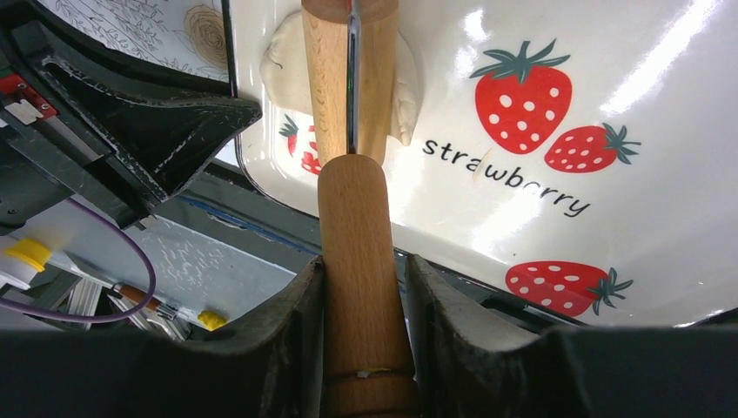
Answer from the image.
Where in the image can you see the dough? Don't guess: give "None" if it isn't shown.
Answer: [283, 62]
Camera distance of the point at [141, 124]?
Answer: 18.3 cm
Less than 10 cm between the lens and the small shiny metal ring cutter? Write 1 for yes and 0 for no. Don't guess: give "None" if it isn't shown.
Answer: None
